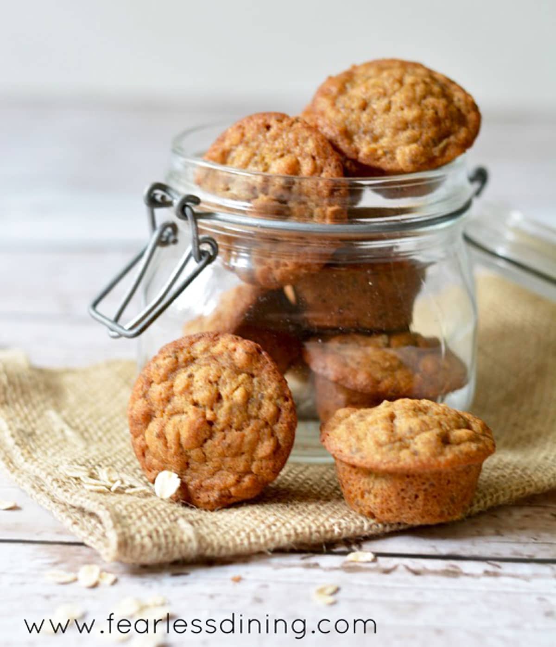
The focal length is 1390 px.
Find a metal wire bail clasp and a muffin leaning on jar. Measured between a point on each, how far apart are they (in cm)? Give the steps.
Metal wire bail clasp: at (146, 255), depth ≈ 44.4 cm
Muffin leaning on jar: at (275, 194), depth ≈ 41.4 cm
Gap in the image plane ≈ 4.5 cm
Depth gap = 44.4 − 41.4 = 3.0 cm
Total distance = √(gap in the image plane² + depth gap²) = √(4.5² + 3.0²) = 5.4 cm
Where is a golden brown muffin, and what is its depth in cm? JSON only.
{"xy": [395, 116], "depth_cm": 42.2}
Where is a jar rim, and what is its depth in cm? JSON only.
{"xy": [363, 215], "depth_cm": 41.9}
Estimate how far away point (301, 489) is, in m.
0.421
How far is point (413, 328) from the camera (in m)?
0.436
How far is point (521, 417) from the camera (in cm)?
48.6
